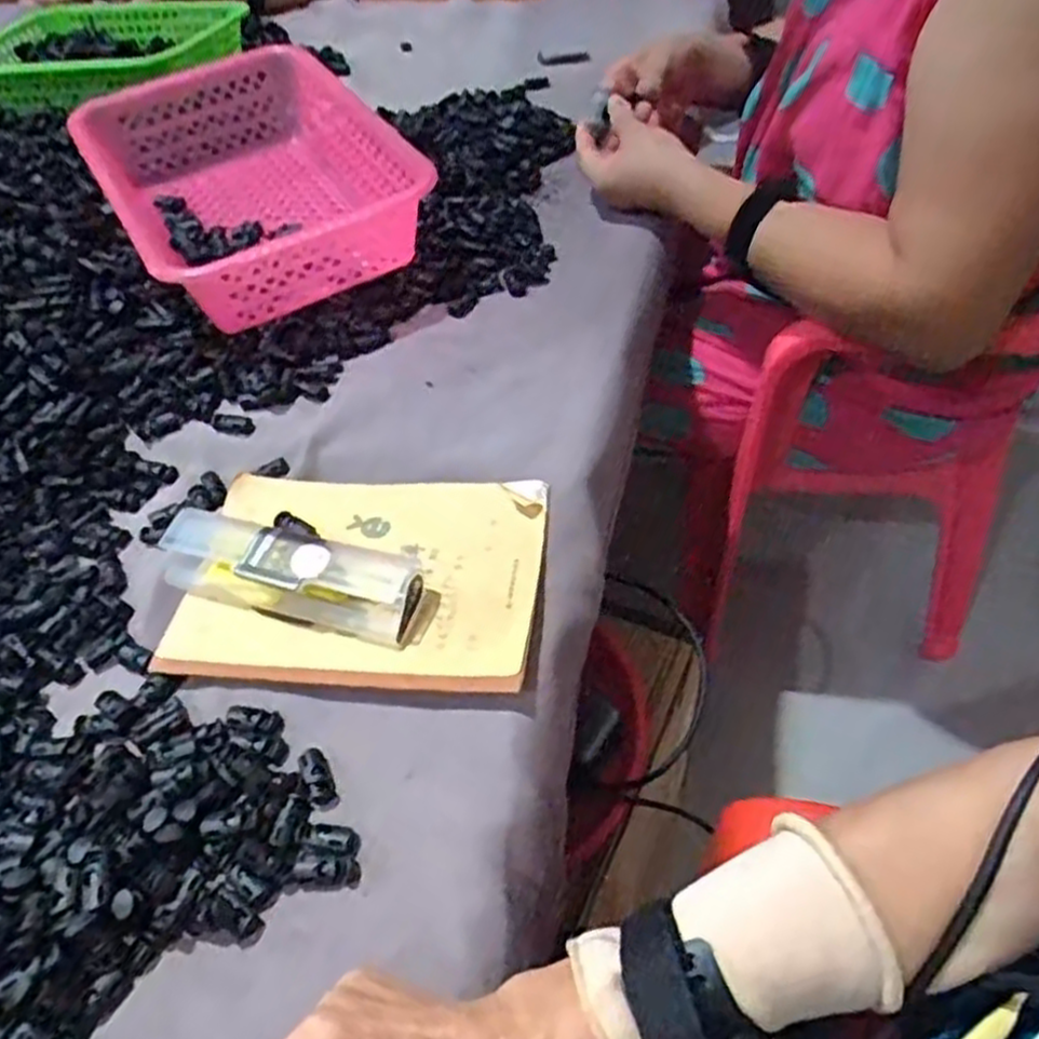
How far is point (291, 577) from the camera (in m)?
0.447
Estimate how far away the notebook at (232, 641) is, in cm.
47.8
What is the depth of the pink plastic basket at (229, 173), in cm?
66.9
